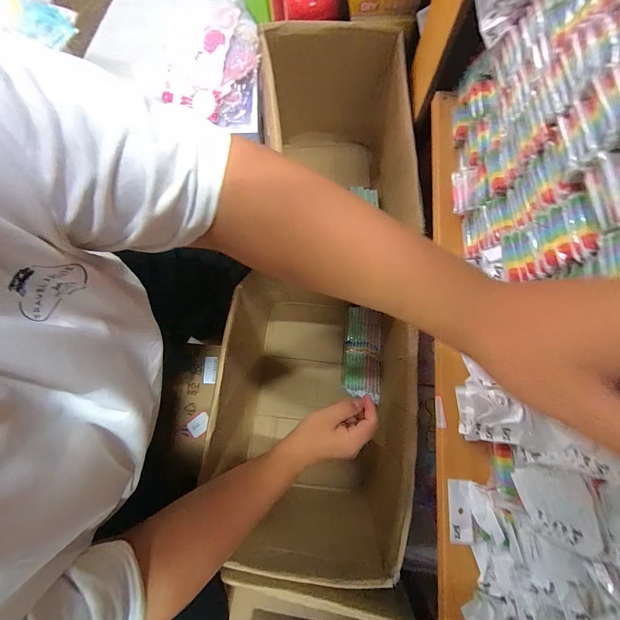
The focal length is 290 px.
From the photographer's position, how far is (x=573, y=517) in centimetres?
25.8

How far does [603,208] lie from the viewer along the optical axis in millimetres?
243

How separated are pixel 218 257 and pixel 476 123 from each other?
1.477 feet

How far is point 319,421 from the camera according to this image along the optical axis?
418 millimetres

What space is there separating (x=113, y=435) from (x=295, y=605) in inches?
29.79

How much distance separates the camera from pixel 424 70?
69.7 centimetres

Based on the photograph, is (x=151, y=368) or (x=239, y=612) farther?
(x=239, y=612)

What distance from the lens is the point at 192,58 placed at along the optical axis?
66.7 centimetres

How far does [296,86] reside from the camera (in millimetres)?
759

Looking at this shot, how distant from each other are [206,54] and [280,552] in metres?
1.011

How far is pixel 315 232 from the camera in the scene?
0.685 ft

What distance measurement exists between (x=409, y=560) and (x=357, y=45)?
1.101 metres

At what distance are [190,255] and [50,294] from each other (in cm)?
26.8

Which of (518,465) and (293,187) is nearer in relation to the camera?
(293,187)

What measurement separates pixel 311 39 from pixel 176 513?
94.3cm

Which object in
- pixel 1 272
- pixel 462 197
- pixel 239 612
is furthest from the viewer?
pixel 239 612

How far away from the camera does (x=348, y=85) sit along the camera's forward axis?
752 mm

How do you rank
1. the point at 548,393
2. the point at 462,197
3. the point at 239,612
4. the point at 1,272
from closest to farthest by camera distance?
the point at 548,393 → the point at 1,272 → the point at 462,197 → the point at 239,612

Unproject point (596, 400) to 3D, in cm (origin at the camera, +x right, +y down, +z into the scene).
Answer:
(13.4, 4.2, 13.8)

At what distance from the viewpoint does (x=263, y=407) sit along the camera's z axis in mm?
831

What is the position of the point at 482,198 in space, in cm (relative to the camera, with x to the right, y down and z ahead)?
(23.8, -15.5, 40.6)

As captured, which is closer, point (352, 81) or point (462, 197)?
point (462, 197)

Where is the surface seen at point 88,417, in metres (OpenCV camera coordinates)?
(-0.209, 0.102, 0.278)
